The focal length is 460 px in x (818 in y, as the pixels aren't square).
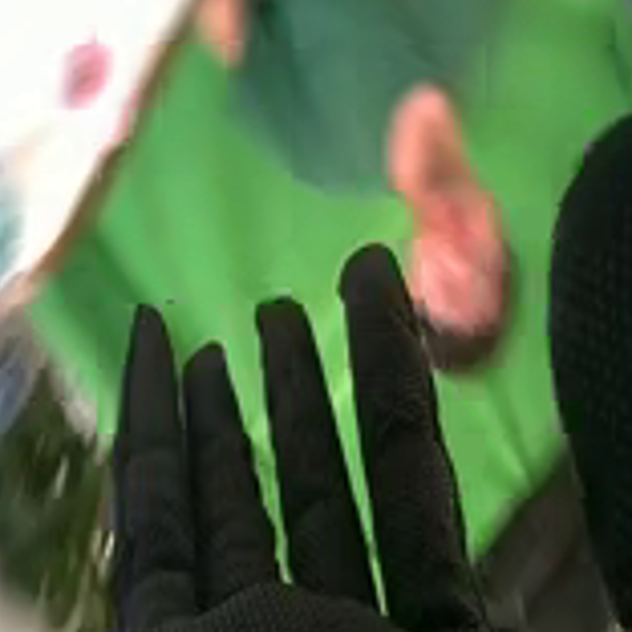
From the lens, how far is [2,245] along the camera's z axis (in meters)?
0.240

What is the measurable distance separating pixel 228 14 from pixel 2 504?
8.177 ft

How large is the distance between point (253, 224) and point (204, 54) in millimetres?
297

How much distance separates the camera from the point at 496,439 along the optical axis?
1.429m

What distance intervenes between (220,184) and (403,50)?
676mm

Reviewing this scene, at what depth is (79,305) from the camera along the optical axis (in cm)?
131.1

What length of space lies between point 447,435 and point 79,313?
3.697ft

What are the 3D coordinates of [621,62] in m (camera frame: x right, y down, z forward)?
(0.845, -0.393, 1.322)

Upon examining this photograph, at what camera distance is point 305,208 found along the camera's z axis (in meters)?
1.344

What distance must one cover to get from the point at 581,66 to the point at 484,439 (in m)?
0.643

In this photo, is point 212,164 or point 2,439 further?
point 2,439

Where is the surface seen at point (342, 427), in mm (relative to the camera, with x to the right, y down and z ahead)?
(79, 194, 1406)

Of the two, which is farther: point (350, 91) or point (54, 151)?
point (350, 91)

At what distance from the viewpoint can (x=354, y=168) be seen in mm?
834

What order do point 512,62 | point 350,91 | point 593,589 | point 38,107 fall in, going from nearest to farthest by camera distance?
point 38,107 < point 350,91 < point 512,62 < point 593,589

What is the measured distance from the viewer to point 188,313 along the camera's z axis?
4.430 ft

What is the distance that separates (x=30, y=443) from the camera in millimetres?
2492

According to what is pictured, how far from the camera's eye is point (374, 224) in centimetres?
135.1

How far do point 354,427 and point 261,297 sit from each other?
362 mm

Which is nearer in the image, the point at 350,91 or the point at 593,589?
the point at 350,91

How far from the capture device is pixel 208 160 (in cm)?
132.1

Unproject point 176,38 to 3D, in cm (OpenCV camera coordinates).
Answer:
(-11.7, -13.0, 38.5)

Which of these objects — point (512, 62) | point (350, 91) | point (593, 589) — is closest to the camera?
point (350, 91)
